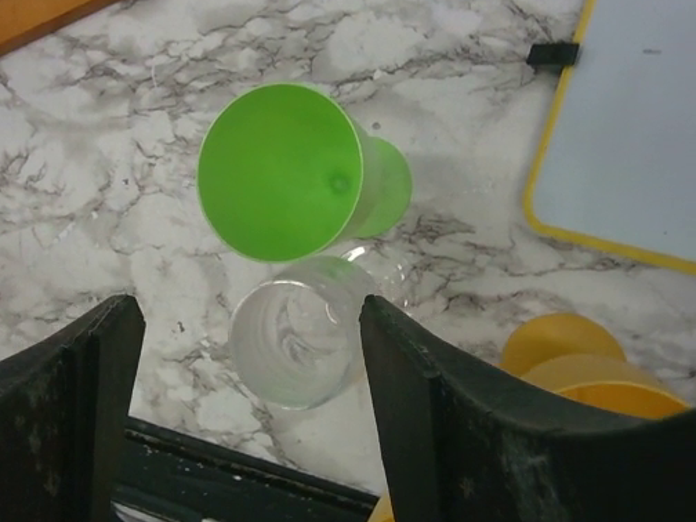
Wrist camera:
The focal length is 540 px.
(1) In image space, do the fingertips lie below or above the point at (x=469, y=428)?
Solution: The fingertips appear above the point at (x=469, y=428) in the shot.
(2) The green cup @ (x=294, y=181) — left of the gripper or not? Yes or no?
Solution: No.
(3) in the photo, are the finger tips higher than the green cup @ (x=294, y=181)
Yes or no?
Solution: No.
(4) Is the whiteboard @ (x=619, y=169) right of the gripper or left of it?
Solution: Right, I think.
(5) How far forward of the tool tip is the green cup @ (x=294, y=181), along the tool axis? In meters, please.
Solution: Looks like 0.148m.
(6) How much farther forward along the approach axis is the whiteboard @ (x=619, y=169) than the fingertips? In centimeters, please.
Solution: Approx. 12.1cm.
